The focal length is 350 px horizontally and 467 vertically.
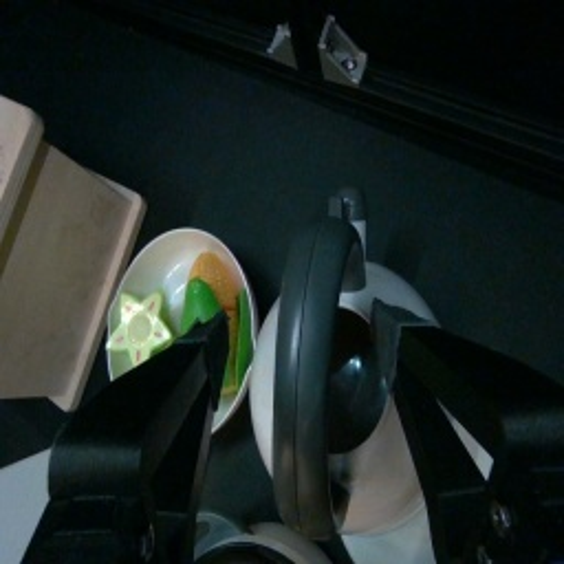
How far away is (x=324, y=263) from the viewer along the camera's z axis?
0.13 meters

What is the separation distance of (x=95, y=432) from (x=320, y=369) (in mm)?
72

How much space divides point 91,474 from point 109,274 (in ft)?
0.81

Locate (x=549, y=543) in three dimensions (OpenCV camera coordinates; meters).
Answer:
(0.048, 0.036, 0.062)

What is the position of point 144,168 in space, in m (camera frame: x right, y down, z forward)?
(-0.129, -0.077, 0.317)

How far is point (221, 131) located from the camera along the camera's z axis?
30.0 cm

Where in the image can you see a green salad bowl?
(190, 320)

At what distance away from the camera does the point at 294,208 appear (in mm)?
270

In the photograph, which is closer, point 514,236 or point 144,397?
point 144,397

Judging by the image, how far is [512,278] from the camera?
0.721 feet

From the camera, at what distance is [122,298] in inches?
10.09

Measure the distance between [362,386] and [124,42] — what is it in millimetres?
351

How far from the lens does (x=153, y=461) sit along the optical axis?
76 mm

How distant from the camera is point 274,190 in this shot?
0.909 feet

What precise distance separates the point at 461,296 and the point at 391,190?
0.241 ft

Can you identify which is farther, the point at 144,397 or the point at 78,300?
the point at 78,300

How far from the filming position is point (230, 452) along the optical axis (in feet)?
0.83

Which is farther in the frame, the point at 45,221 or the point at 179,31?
the point at 179,31

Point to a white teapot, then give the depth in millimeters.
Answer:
(353,375), 171 millimeters
